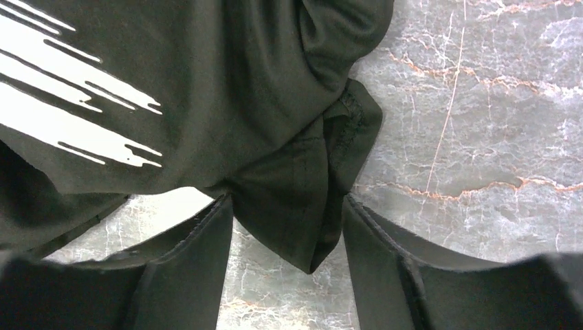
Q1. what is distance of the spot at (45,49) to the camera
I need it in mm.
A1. 96

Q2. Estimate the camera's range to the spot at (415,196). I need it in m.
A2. 0.150

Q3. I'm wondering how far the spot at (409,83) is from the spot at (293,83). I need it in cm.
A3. 6.4

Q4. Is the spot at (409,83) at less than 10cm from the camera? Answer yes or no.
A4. no

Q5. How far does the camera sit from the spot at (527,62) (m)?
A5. 0.143

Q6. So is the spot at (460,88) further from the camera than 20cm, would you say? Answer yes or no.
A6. no

